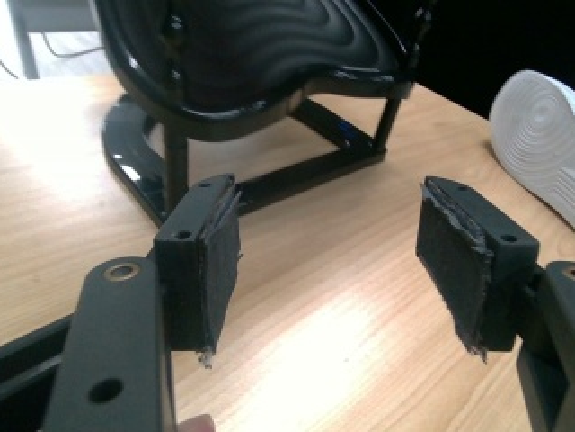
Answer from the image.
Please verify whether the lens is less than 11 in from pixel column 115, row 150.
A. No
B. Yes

A

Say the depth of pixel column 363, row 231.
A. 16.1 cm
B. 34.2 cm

B

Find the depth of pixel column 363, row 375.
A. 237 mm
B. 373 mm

A

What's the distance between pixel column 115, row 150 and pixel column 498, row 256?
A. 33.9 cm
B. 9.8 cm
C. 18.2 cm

A

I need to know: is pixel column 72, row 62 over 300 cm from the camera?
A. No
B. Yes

A

